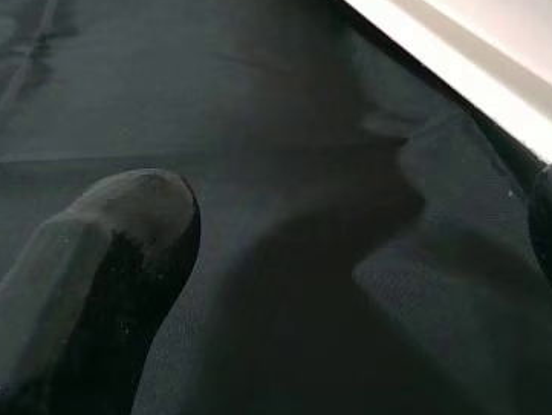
Of the spot at pixel (x=315, y=152) and the spot at pixel (x=303, y=69), the camera is closer to the spot at pixel (x=315, y=152).
Of the tabletop at (x=272, y=74) and the spot at pixel (x=123, y=414), the camera is closer to the spot at pixel (x=123, y=414).
From the lens, the spot at pixel (x=476, y=109) is about 30.4 cm away.
Of the spot at pixel (x=142, y=91) and the spot at pixel (x=543, y=124), the one in front from the camera's view is the spot at pixel (x=543, y=124).
